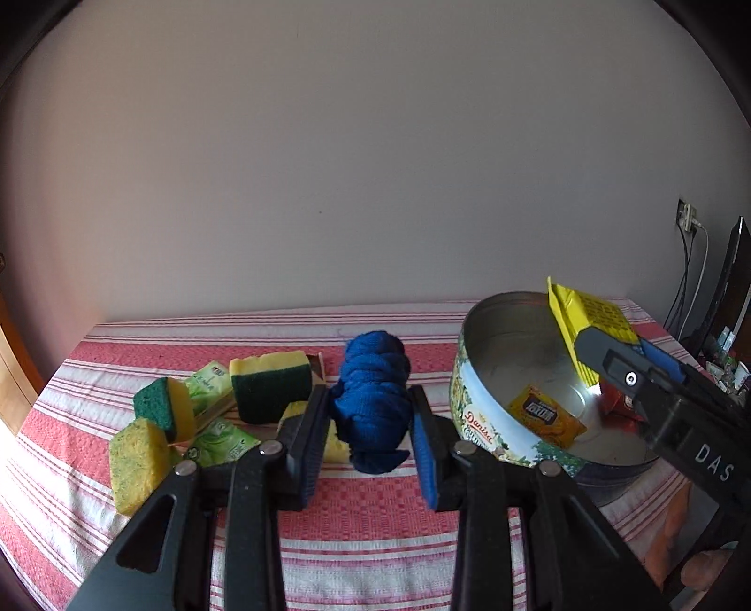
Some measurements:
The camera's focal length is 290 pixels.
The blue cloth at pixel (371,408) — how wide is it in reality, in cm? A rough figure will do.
approximately 3 cm
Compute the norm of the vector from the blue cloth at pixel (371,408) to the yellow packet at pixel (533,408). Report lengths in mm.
approximately 201 mm
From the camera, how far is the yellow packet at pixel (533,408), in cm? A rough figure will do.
approximately 22 cm
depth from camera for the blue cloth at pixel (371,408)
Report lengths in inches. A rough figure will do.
approximately 4 in
